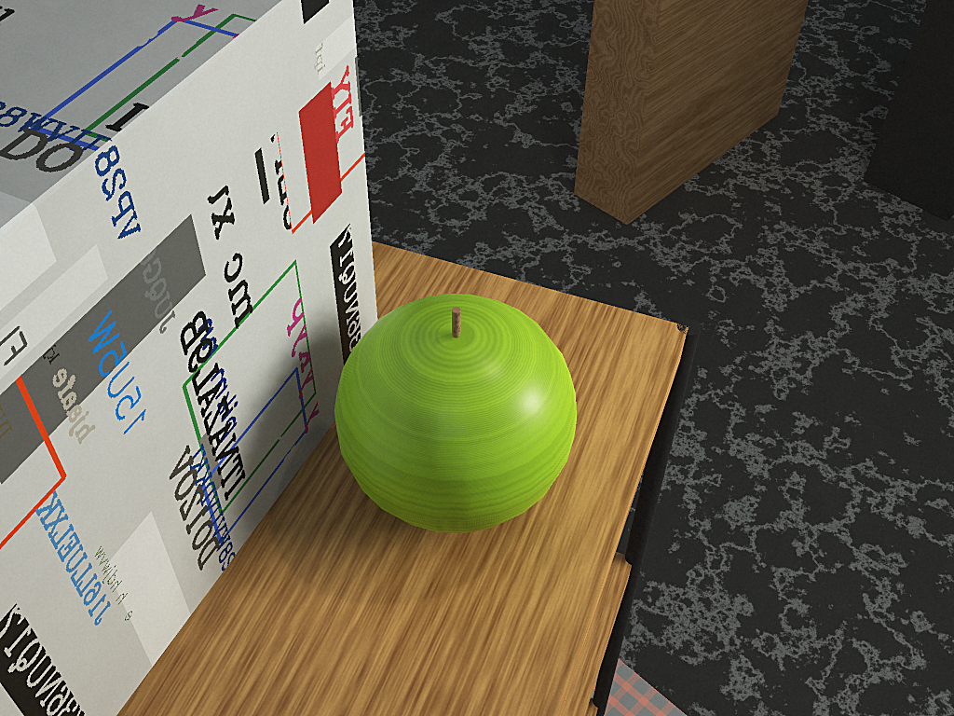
Estimate the real-world distance between the surface at <695, 589> and the surface at <392, 312>. Roughly is fine. Don't use digits.

one hundred thirty-one centimetres

What depth does the camera see the surface at <871, 473> at? Roughly is fine. Don't use digits.

one hundred sixty-eight centimetres

distance camera the surface at <625, 655>
Roughly is fine. Don't use digits.

one hundred forty-six centimetres

Now determine: the surface at <392, 312> or the surface at <103, 526>, which is farther from the camera?

the surface at <392, 312>

Which is nearer to us in this shot, the surface at <258, 323> or the surface at <695, 589>?

the surface at <258, 323>

